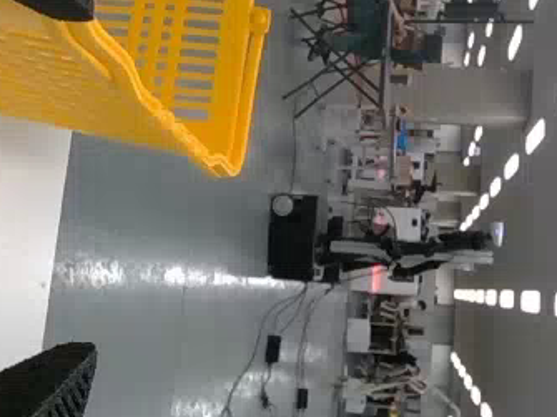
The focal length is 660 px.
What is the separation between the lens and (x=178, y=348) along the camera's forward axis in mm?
3037

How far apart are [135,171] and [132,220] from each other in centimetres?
17.7

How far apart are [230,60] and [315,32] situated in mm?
4624

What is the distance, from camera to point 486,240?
435.2 cm

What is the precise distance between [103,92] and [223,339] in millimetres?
3461

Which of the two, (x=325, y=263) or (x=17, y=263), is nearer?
(x=17, y=263)

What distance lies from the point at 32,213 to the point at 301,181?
4.961 m

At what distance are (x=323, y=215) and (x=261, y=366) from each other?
1144mm

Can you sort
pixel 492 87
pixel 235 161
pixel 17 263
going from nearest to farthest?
pixel 235 161
pixel 17 263
pixel 492 87

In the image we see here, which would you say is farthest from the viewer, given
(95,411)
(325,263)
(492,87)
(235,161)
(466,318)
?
(466,318)

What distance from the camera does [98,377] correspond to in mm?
2306

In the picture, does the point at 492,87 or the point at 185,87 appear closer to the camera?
the point at 185,87

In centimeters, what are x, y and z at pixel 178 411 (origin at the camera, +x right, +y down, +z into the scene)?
(-44.1, 91.6, 307.0)

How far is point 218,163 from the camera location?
43.8cm

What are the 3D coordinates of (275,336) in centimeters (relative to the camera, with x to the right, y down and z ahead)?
(-1.3, 92.3, 481.9)

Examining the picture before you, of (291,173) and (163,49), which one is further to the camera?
(291,173)

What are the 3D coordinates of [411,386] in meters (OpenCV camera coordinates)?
(1.848, 2.466, 9.029)

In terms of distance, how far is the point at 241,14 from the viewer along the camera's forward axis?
1.685 feet

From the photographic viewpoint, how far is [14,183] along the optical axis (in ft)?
1.849

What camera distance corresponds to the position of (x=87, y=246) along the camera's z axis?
216.2 cm

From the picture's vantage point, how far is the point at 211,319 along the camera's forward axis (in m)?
3.473

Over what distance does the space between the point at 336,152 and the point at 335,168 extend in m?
0.199

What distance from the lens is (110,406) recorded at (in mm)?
2407
